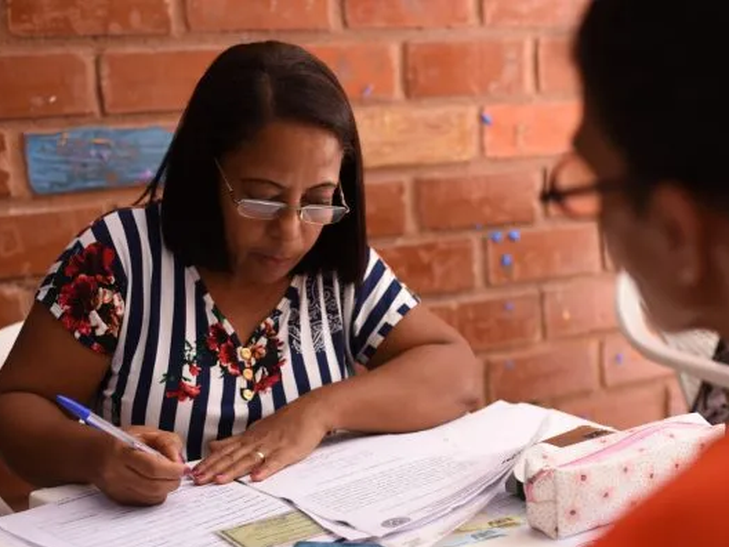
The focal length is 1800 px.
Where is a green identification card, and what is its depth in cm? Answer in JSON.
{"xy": [272, 532], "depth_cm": 153.4}
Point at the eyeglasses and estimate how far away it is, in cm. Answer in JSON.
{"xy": [280, 207], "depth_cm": 184.3}
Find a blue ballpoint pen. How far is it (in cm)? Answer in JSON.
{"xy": [102, 424], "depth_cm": 162.5}
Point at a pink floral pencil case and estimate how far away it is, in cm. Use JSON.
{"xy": [608, 473], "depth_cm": 152.9}
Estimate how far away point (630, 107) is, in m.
1.076
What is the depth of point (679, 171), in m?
1.065
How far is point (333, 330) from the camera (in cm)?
206.0
